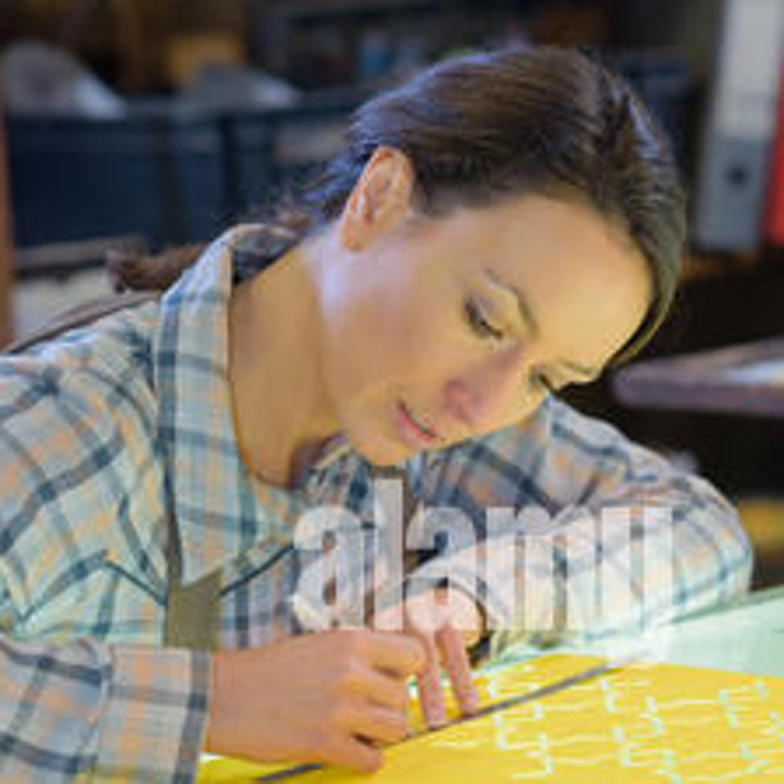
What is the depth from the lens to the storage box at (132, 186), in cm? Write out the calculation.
Opposite edges: (9, 186), (227, 168)
Actual size across the view ~ 25.1 cm
Apparent size = sqrt((227 - 9)**2 + (186 - 168)**2) = 219 px
Focal length ~ 2300 px
Depth = focal length * actual size / apparent size = 2300 * 25.1 / 219 = 263.6 cm
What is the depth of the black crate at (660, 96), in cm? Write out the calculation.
Opposite edges: (612, 53), (690, 170)
Actual size across the view ~ 18.3 cm
Apparent size = sqrt((690 - 612)**2 + (170 - 53)**2) = 141 px
Depth = focal length * actual size / apparent size = 2300 * 18.3 / 141 = 298.5 cm
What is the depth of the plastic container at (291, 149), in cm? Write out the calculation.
Opposite edges: (221, 117), (354, 117)
Actual size across the view ~ 15.4 cm
Apparent size = 354 - 221 = 133 px
Depth = focal length * actual size / apparent size = 2300 * 15.4 / 133 = 266.3 cm
